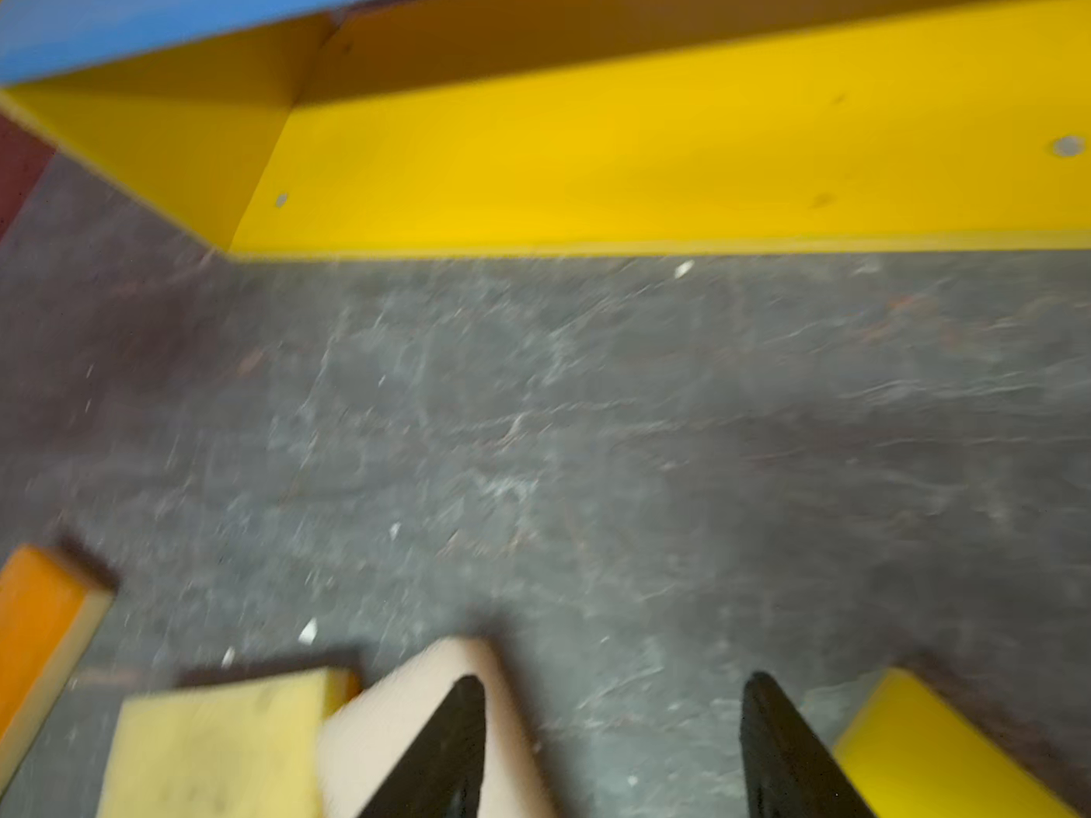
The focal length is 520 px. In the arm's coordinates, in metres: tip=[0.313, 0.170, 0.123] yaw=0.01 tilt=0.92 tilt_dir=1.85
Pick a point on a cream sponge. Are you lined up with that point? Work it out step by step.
Cream sponge: pixel (388, 727)
Where the gripper would land if lowered straight down: (699, 677)
Gap right in the picture ~ -0.114 m
Gap up in the picture ~ -0.016 m
Picture right, in the arm's axes = (cos(yaw), sin(yaw)) = (cos(0.01), sin(0.01)) = (1.000, 0.010)
Picture up, in the arm's axes = (-sin(yaw), cos(yaw)) = (-0.010, 1.000)
Move = gap right * picture right + gap up * picture up = -0.114 * (1.000, 0.010) + (-0.016) * (-0.010, 1.000) = (-0.114, -0.017) m
Goal = tip + move = (0.313, 0.170) + (-0.114, -0.017) = (0.199, 0.153) m
Length of the move = sqrt((-0.114)**2 + (-0.017)**2) = 0.115 m
Lined up (within 0.02 m)? 0.115 >= 0.02, so no
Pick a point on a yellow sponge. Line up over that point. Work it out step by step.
Yellow sponge: pixel (942, 771)
Where the gripper would land if lowered straight down: (699, 677)
Gap right in the picture ~ 0.068 m
Gap up in the picture ~ -0.020 m
Picture right, in the arm's axes = (cos(yaw), sin(yaw)) = (cos(0.01), sin(0.01)) = (1.000, 0.010)
Picture up, in the arm's axes = (-sin(yaw), cos(yaw)) = (-0.010, 1.000)
Move = gap right * picture right + gap up * picture up = 0.068 * (1.000, 0.010) + (-0.020) * (-0.010, 1.000) = (0.068, -0.019) m
Goal = tip + move = (0.313, 0.170) + (0.068, -0.019) = (0.381, 0.151) m
Length of the move = sqrt(0.068**2 + (-0.019)**2) = 0.071 m
Already lined up (within 0.02 m)? 0.071 >= 0.02, so no
